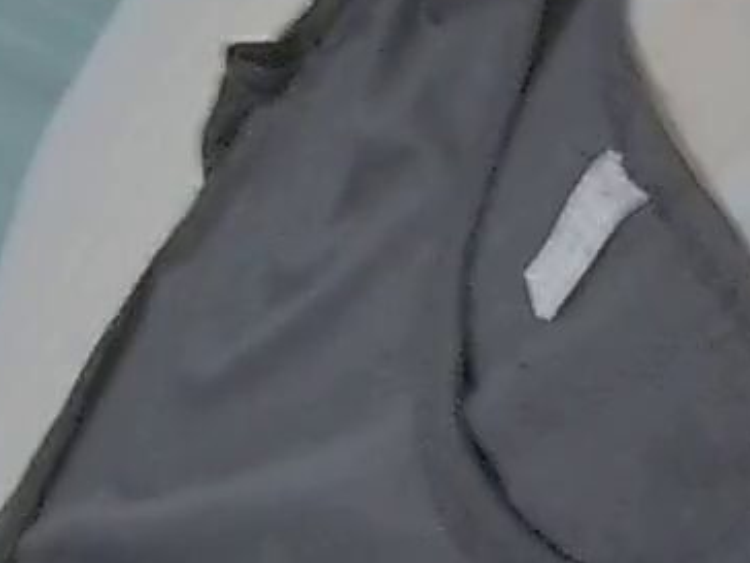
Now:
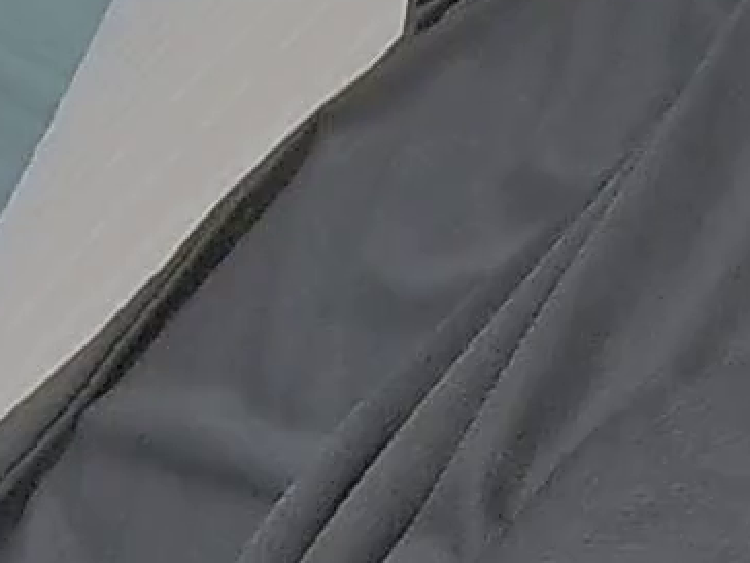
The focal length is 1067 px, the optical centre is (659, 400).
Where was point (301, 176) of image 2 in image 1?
[146, 313]
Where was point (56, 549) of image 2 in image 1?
out of view
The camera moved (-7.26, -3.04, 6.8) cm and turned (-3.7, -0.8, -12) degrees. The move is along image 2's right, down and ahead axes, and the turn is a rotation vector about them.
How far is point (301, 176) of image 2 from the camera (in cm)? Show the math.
Match in image 1: (146, 313)
Lens distortion: too large to triangulate
Estimated depth ≈ 36.3 cm
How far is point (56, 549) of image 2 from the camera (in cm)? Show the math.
Match in image 1: out of view, so can't triangulate
Estimated depth ≈ 35.3 cm
